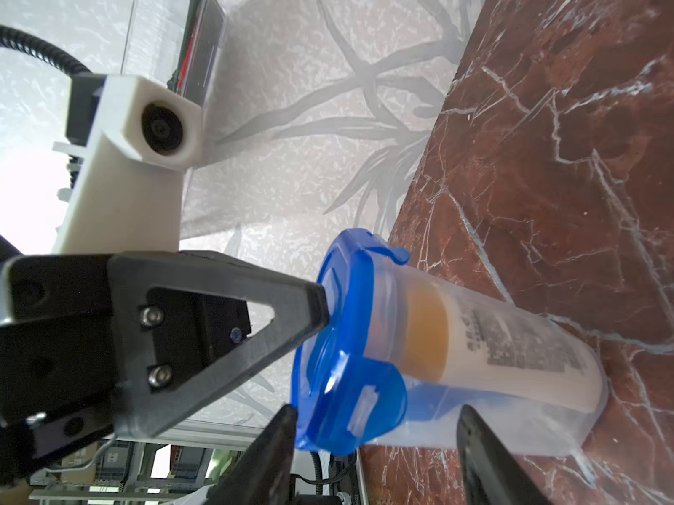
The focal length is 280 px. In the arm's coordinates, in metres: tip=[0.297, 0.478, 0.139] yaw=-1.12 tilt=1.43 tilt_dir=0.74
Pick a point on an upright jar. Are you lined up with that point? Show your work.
Upright jar: at (504, 362)
Spot straight below the gripper: (619, 461)
Error right in the picture ~ 0.013 m (as if seen from straight overhead; perspective puts the point's pixel left of the landing spot)
Error up in the picture ~ 0.024 m
Picture right, in the arm's axes = (cos(yaw), sin(yaw)) = (cos(-1.12), sin(-1.12)) = (0.436, -0.900)
Picture up, in the arm's axes = (-sin(yaw), cos(yaw)) = (0.900, 0.436)
Move = error right * picture right + error up * picture up = 0.013 * (0.436, -0.900) + 0.024 * (0.900, 0.436) = (0.027, -0.001) m
New position = tip + move = (0.297, 0.478) + (0.027, -0.001) = (0.324, 0.477) m
Length of the move = sqrt(0.027**2 + (-0.001)**2) = 0.027 m
Lined up (within 0.02 m)? 0.027 >= 0.02, so no
